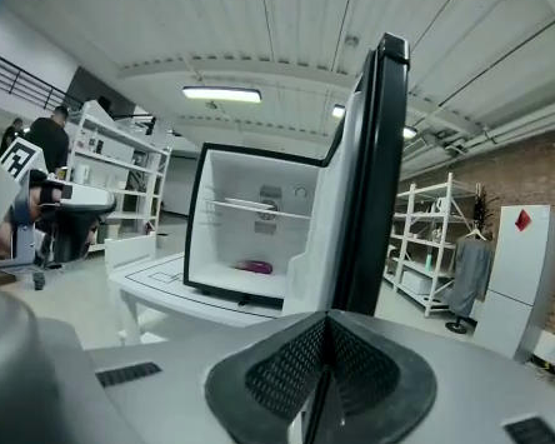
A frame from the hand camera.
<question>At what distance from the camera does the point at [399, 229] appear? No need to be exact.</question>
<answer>Approximately 12 ft</answer>
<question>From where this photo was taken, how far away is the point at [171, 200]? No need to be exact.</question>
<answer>Approximately 18 ft</answer>
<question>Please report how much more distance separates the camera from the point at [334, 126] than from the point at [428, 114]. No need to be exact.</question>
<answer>Approximately 5 ft</answer>
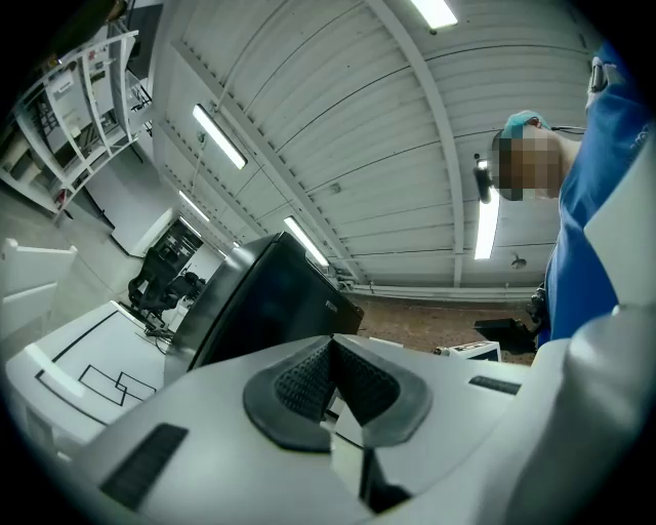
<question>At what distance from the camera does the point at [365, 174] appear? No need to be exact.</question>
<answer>Approximately 6 ft</answer>
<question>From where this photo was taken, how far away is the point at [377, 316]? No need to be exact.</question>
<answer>Approximately 10 ft</answer>
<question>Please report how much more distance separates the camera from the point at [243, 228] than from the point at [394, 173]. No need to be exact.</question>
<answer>Approximately 8 ft</answer>
